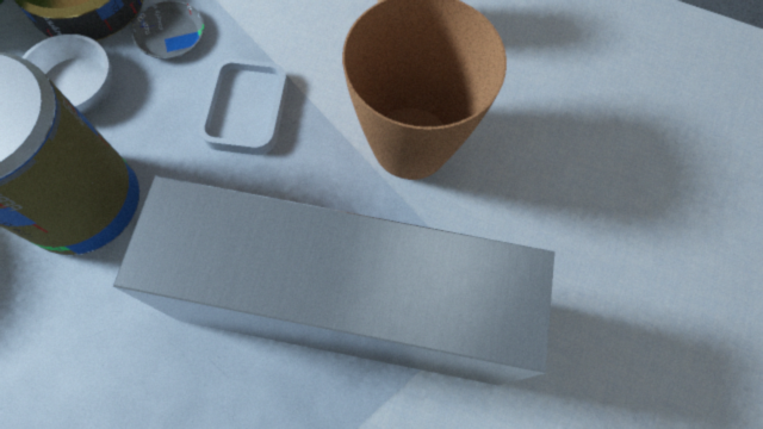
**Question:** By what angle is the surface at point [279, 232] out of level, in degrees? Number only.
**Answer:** 0

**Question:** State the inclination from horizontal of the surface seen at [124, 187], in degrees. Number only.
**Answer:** 90

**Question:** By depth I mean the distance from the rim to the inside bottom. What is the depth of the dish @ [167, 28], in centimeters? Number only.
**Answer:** 0.6

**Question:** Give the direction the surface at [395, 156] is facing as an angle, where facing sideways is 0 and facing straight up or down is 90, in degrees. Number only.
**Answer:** 11

